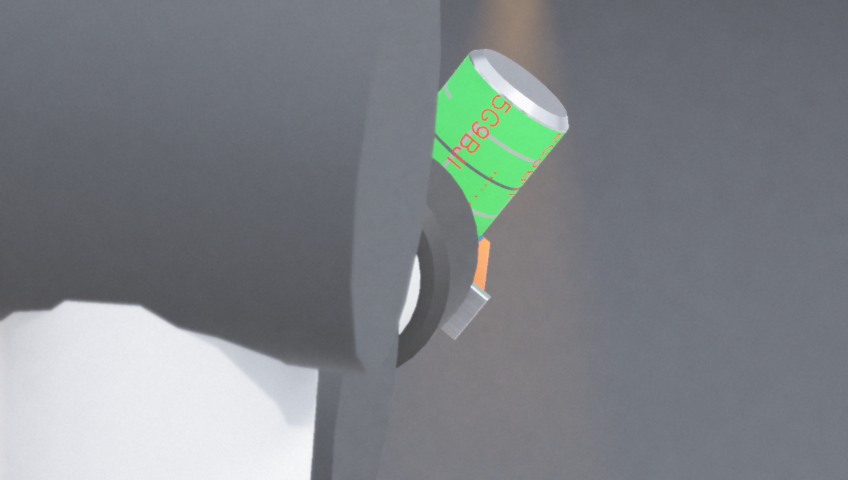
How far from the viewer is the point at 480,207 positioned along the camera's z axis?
2.414 feet

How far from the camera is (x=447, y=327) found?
2.215 feet

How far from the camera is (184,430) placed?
350 mm

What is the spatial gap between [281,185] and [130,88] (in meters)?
0.034

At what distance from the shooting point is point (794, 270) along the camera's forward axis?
2.502 meters

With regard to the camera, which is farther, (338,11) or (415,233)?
(415,233)

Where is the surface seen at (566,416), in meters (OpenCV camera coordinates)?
(0.182, 0.226, 2.218)

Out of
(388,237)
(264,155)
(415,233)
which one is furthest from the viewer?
(415,233)

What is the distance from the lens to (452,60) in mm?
3001

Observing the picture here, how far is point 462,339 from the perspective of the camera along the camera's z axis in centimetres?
234.6

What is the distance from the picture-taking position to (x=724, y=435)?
2.196 metres

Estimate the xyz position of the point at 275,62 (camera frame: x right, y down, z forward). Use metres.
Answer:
(-0.027, -0.033, 0.320)

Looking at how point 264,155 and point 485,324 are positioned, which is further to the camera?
point 485,324

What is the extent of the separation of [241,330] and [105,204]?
3.7 cm

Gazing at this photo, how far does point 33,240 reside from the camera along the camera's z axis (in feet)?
1.090

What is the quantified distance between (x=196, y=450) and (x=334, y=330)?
1.65 inches

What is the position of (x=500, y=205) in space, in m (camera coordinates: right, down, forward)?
(0.033, -0.015, 0.743)

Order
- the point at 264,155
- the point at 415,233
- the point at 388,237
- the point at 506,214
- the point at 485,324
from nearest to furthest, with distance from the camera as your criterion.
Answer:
the point at 264,155
the point at 388,237
the point at 415,233
the point at 485,324
the point at 506,214

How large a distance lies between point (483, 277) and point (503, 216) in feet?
6.220

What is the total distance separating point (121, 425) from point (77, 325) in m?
0.022

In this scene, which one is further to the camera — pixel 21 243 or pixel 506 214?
pixel 506 214

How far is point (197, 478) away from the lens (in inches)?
13.91

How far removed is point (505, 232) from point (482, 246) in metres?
1.824
